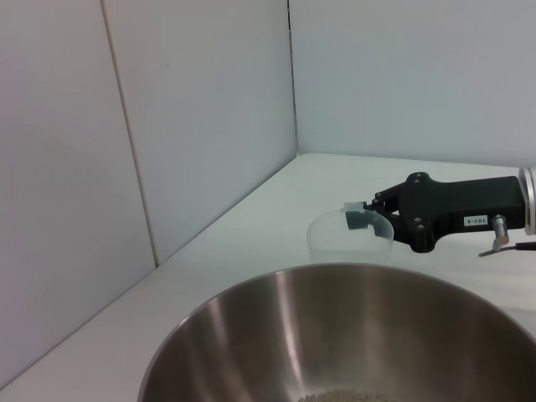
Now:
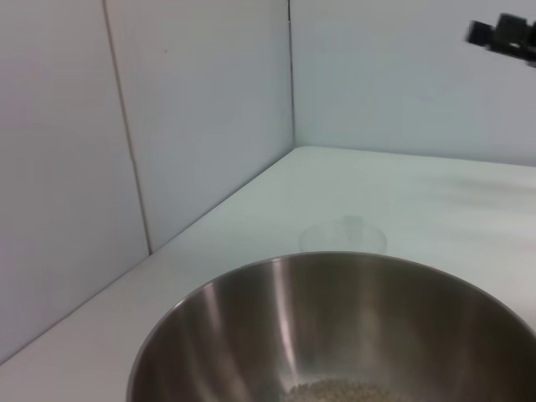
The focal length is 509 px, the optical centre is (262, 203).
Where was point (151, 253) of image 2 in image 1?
[157, 265]
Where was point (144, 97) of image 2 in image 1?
[146, 112]
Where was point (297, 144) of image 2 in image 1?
[300, 151]
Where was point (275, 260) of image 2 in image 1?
[278, 273]
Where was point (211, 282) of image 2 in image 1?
[216, 297]
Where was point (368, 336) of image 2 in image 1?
[373, 346]
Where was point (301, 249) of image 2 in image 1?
[305, 257]
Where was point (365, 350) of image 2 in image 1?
[370, 360]
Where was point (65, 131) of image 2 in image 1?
[69, 149]
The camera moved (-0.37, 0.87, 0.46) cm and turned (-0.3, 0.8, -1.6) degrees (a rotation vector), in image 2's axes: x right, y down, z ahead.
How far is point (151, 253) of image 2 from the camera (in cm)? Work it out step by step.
In image 1: (157, 265)
Lens distortion: small
Corrected for the turn = (157, 265) rotated by (0.3, -0.8, 1.6) degrees = (148, 259)
Shift in y = 259 − 253 = 6 px, too small to triangulate
Depth by eye ≈ 57.5 cm
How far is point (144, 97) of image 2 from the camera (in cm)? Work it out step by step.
In image 1: (146, 112)
Lens distortion: small
Corrected for the turn = (146, 112) rotated by (0.3, -0.8, 1.6) degrees = (141, 106)
Shift in y = 106 − 97 = 9 px, too small to triangulate
Depth by eye ≈ 52.2 cm
